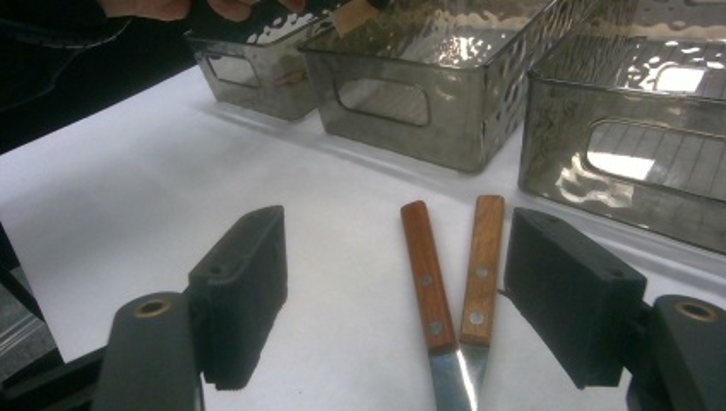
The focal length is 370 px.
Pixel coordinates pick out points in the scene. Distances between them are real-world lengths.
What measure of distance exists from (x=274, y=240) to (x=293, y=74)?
0.28m

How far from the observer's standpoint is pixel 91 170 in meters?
0.37

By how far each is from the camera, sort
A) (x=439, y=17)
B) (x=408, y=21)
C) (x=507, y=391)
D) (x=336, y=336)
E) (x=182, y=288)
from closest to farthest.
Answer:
1. (x=507, y=391)
2. (x=336, y=336)
3. (x=182, y=288)
4. (x=408, y=21)
5. (x=439, y=17)

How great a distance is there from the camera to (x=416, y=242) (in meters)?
0.21

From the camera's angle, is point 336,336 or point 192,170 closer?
point 336,336

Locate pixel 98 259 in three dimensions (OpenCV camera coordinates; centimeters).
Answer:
(-18.9, 3.9, 26.5)

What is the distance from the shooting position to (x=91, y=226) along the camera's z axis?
0.30 m

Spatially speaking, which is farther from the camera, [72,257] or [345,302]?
[72,257]

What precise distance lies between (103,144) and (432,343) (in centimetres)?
41.8

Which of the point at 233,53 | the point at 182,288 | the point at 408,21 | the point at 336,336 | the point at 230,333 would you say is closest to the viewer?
the point at 230,333

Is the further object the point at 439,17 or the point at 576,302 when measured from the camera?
the point at 439,17

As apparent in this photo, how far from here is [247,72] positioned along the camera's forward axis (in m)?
0.35

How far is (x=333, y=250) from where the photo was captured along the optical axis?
229mm

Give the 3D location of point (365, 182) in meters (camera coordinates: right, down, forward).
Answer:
(0.002, -0.017, 0.273)

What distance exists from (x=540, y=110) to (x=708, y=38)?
0.27 m

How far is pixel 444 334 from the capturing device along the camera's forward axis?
16.2 centimetres

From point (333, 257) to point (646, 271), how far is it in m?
0.16

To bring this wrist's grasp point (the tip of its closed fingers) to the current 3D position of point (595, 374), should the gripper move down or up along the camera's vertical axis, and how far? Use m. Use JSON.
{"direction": "down", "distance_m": 0.026}

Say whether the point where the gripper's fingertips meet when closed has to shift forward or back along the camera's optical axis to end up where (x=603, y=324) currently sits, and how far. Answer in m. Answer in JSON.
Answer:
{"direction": "back", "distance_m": 0.044}

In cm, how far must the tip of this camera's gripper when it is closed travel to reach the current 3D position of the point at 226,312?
5.8

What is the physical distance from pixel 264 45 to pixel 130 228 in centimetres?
18.2

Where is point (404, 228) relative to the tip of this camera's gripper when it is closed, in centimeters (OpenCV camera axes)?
(1.6, 0.7, 10.9)

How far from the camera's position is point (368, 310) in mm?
194

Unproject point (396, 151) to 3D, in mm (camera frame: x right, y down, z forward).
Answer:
(26, -42, 287)

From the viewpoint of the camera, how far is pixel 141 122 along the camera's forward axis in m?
0.43

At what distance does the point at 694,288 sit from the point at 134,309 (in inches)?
8.63

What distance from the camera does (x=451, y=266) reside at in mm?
204
